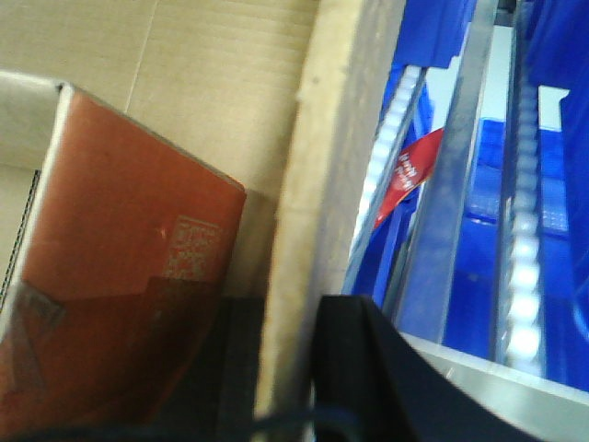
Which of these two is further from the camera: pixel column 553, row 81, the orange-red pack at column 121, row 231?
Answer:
pixel column 553, row 81
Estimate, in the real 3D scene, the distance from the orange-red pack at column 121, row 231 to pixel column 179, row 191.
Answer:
3.5 centimetres
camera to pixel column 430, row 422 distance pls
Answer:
6.1 centimetres
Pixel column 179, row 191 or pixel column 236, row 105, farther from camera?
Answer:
pixel column 236, row 105
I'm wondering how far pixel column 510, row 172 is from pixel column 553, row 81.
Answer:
18.1 centimetres
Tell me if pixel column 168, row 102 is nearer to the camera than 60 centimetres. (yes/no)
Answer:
yes
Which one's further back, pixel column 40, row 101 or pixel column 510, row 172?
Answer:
pixel column 510, row 172
